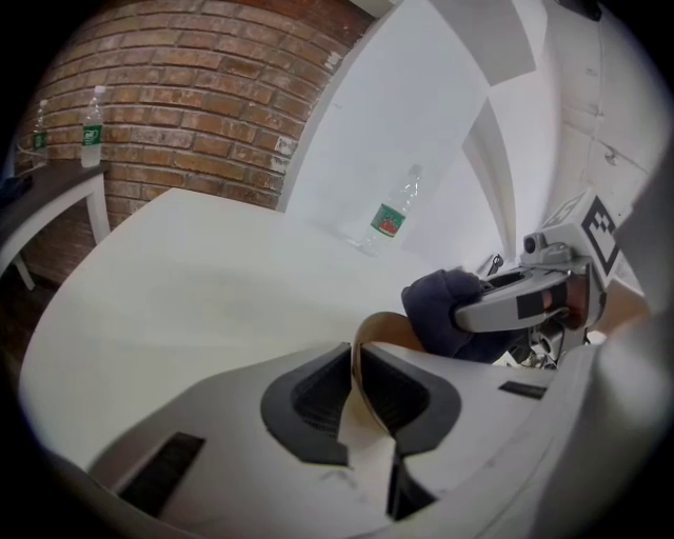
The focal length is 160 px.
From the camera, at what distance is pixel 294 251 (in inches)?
9.64

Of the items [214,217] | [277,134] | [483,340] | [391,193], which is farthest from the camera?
[277,134]

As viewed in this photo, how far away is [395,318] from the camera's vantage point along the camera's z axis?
147mm

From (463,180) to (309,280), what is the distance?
1.039 m

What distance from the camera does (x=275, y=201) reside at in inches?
18.90

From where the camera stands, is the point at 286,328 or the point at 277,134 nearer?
the point at 286,328

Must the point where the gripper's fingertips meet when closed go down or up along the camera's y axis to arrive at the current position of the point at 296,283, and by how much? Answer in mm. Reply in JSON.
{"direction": "up", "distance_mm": 30}

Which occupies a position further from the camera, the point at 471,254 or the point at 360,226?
the point at 471,254

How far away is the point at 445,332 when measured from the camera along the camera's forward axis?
109 mm

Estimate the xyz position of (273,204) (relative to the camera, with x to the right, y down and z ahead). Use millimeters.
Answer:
(-237, -201, 483)

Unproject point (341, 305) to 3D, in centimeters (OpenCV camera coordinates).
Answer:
(-0.4, 5.2, 19.9)

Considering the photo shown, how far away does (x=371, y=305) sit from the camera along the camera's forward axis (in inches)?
8.88

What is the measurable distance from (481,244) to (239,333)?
2.056 m

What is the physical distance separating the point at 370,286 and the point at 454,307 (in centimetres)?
16.4

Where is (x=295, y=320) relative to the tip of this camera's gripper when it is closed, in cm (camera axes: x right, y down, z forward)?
(-5.7, 0.2, 4.0)

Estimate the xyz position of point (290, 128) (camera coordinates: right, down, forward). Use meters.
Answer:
(-0.156, -0.390, 0.358)

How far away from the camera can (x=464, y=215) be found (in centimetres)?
94.0

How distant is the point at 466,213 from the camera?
3.054 feet

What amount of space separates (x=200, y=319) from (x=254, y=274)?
0.078 metres

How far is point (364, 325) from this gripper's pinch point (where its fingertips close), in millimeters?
24

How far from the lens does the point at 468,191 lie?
79.8 centimetres

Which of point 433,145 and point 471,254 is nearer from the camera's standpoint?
point 433,145

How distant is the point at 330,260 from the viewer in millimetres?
272

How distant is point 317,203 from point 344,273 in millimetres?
194

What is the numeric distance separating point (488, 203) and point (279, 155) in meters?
1.481

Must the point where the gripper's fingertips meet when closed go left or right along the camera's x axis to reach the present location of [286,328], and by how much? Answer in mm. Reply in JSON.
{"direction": "left", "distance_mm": 62}

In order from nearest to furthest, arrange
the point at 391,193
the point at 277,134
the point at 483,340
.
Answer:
the point at 483,340, the point at 391,193, the point at 277,134
